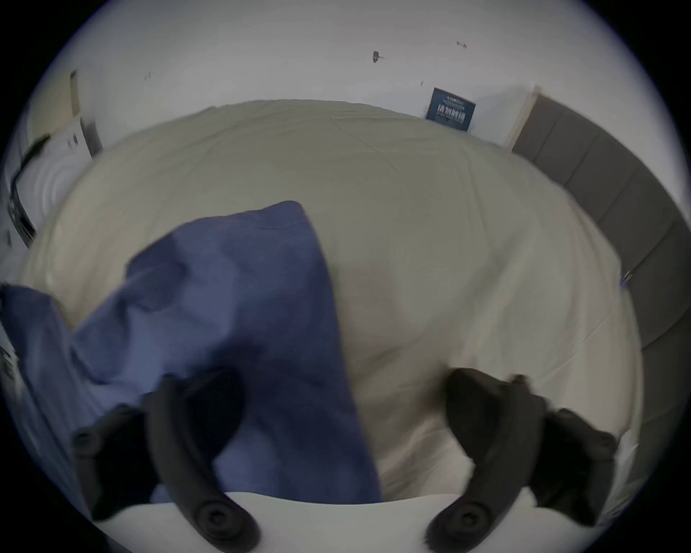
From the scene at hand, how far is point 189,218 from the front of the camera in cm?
13.8

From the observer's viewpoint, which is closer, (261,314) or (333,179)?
(261,314)

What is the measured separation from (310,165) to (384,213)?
0.333ft

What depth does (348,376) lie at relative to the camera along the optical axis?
0.092 metres

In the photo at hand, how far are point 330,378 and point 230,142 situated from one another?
12.79 inches

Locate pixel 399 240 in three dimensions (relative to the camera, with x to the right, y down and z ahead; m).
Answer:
(0.038, -0.026, 0.142)

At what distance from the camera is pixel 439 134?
1.147 ft

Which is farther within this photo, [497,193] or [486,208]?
[497,193]

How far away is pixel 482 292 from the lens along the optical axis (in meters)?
0.123

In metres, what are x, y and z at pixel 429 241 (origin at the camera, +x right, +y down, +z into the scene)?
(0.063, -0.027, 0.144)

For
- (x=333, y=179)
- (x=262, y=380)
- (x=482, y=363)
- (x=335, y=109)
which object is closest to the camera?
(x=262, y=380)

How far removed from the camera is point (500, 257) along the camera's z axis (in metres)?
0.144

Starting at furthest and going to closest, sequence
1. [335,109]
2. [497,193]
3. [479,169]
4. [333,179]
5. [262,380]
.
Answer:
[335,109], [479,169], [497,193], [333,179], [262,380]

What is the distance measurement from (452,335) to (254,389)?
0.350ft

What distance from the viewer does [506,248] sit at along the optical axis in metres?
0.151

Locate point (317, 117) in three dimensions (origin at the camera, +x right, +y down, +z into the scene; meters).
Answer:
(-0.053, -0.304, 0.313)

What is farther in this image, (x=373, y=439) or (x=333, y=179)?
(x=333, y=179)

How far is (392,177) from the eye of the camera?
7.54 inches

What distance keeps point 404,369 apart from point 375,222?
0.341ft

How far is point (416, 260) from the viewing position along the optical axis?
0.133 meters

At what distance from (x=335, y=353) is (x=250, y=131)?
347 mm

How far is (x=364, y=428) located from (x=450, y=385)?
0.159 feet

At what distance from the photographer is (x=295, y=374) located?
3.47 inches
